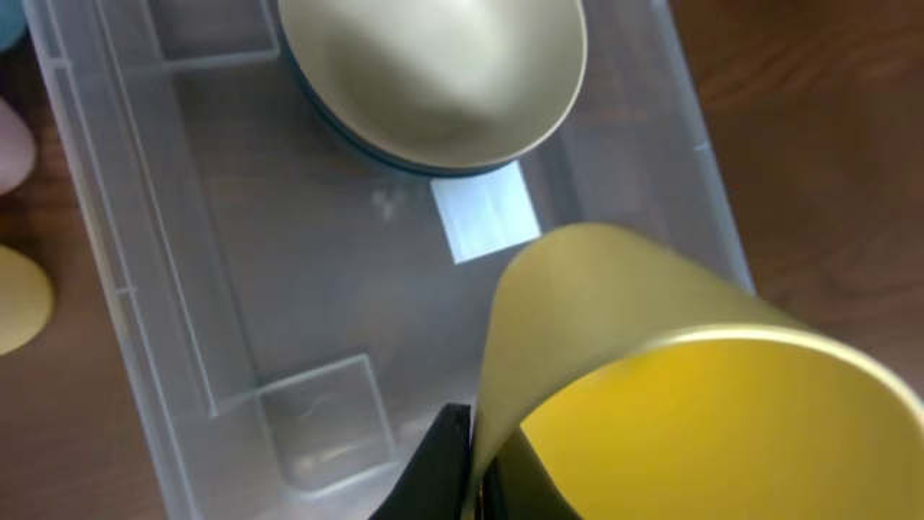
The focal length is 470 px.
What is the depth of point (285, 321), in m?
0.294
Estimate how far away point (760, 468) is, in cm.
11.3
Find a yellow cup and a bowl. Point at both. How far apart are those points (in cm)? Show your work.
Yellow cup: at (698, 412), depth ≈ 13.0 cm
Bowl: at (441, 78), depth ≈ 32.5 cm
Offset in the image plane ≈ 18.8 cm
Depth offset = 32.5 − 13.0 = 19.5 cm
Straight-line distance = √(offset in the image plane² + depth offset²) = √(18.8² + 19.5²) = 27.1 cm
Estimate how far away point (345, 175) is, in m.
0.314
